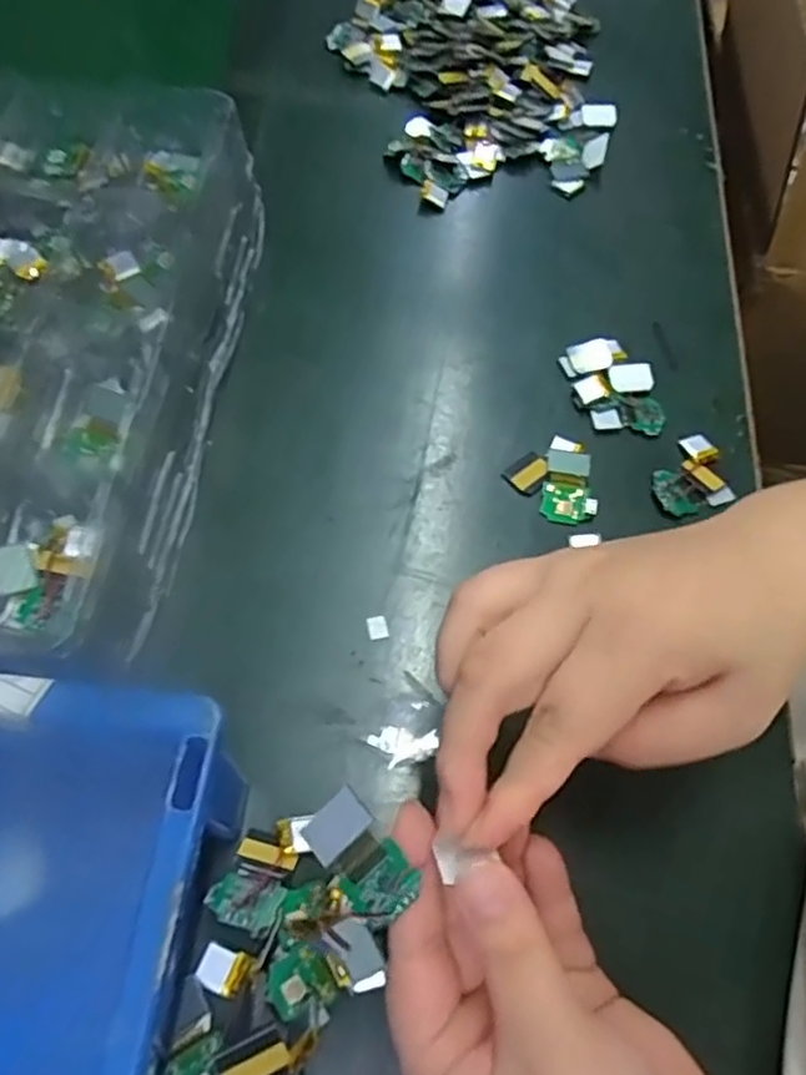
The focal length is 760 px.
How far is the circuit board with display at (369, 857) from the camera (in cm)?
23.2
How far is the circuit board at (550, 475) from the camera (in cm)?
37.5
